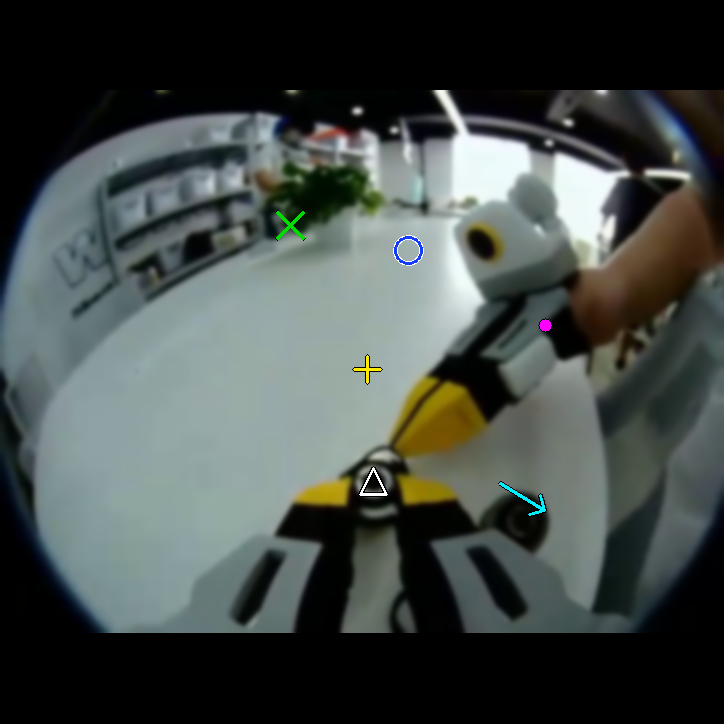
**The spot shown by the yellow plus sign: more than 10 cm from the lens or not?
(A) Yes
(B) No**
A

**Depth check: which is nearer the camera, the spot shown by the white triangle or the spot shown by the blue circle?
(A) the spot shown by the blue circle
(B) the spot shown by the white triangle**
B

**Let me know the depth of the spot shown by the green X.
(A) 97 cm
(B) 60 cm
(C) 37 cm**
B

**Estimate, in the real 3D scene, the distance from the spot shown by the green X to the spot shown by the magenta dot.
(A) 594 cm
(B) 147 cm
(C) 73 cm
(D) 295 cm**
C

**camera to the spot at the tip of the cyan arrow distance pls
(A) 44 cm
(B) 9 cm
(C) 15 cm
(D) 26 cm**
B

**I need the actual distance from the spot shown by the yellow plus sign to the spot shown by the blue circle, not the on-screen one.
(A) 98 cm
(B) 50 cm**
B

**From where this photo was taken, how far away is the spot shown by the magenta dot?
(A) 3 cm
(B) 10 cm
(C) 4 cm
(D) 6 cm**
B

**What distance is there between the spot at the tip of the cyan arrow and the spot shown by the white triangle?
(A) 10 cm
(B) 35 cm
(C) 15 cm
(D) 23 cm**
A

